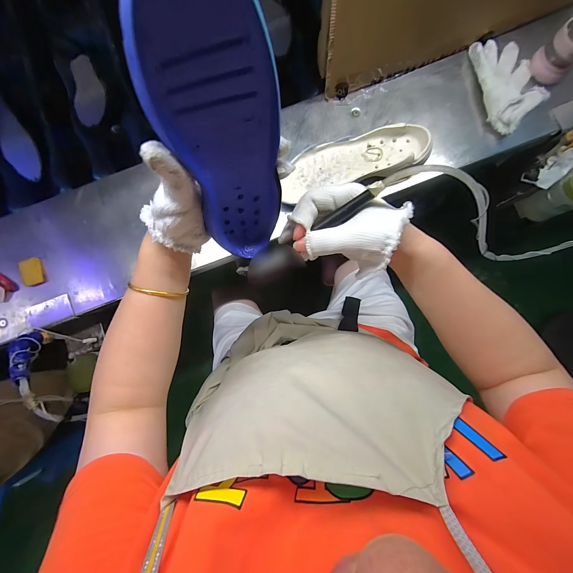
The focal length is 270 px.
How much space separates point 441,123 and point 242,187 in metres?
0.478

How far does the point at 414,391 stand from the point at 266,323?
28.3 centimetres

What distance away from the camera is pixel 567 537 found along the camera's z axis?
133 mm

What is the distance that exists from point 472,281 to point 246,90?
0.266 m

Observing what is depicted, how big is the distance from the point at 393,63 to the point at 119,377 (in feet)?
2.169

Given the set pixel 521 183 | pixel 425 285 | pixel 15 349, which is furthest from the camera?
pixel 521 183

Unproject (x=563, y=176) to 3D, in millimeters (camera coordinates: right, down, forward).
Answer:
(566, -225, 551)

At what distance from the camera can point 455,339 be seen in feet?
0.964

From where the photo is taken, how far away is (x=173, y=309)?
0.301 m

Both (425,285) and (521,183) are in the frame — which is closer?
(425,285)

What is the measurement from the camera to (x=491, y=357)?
27.4cm

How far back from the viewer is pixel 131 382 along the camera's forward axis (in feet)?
0.885

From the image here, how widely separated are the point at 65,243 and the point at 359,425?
0.623 meters

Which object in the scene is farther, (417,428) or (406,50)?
(406,50)

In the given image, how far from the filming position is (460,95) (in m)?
0.528

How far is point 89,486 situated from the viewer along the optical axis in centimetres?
20.1

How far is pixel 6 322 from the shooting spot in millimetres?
531

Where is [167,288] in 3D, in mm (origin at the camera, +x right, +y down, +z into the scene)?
(-127, 2, 288)

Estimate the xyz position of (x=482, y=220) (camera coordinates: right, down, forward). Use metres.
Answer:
(0.215, -0.072, 0.296)

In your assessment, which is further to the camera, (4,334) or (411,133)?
(4,334)

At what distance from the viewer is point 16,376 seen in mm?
412

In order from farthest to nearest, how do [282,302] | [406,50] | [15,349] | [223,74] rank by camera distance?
[282,302] > [406,50] > [15,349] > [223,74]

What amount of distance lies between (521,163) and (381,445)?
28.74 inches
